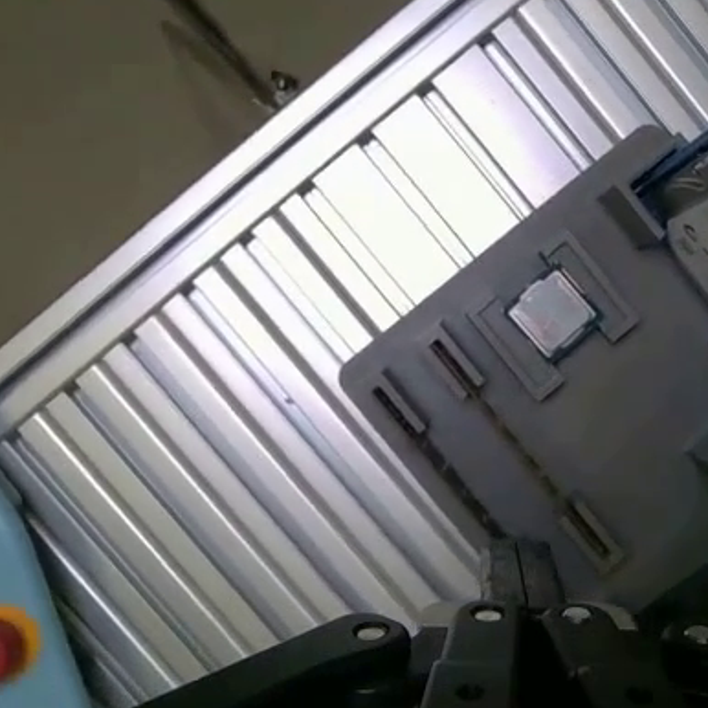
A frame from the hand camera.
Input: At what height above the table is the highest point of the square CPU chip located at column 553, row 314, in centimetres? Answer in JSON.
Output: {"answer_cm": 2.0}
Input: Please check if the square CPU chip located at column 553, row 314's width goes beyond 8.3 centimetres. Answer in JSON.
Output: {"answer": false}
